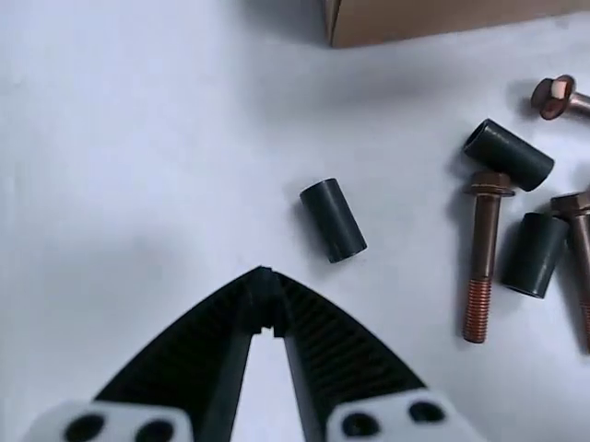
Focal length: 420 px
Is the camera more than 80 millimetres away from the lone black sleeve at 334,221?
Yes.
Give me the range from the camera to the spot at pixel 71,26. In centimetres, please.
20.5 centimetres.
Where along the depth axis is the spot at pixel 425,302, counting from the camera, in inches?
7.5 inches.
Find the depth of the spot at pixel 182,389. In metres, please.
0.087 metres.
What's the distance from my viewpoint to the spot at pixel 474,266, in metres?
0.187 metres.
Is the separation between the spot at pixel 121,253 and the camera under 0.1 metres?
No.
